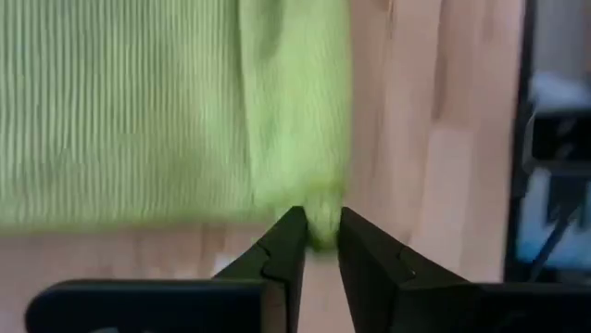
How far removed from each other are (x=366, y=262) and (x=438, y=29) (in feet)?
0.583

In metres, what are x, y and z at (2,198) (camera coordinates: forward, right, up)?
(0.090, -0.088, -0.010)

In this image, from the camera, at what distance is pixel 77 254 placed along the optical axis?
0.101 metres

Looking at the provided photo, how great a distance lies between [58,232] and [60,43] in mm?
61

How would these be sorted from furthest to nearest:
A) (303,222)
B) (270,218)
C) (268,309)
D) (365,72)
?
1. (365,72)
2. (270,218)
3. (303,222)
4. (268,309)

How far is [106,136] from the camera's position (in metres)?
0.101

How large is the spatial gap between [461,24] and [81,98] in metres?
0.223

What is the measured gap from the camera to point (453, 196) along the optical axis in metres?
0.207

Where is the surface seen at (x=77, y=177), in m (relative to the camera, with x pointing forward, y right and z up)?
(0.098, -0.071, -0.004)

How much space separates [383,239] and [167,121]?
0.274ft

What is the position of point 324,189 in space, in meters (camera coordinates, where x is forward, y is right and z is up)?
(0.100, 0.010, -0.008)

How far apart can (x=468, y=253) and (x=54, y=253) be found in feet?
0.801

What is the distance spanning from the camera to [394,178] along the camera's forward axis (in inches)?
6.95

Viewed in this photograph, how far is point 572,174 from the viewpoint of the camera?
0.252 m

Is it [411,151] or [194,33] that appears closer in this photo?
[194,33]

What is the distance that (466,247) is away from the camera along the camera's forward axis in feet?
0.716

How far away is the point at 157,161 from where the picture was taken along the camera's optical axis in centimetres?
10.7

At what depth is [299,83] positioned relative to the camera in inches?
4.45

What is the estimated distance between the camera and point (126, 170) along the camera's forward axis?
103mm

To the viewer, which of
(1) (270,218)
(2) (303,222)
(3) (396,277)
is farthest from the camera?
(1) (270,218)

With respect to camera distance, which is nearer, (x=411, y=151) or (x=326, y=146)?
(x=326, y=146)

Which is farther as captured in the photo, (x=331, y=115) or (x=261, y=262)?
(x=331, y=115)
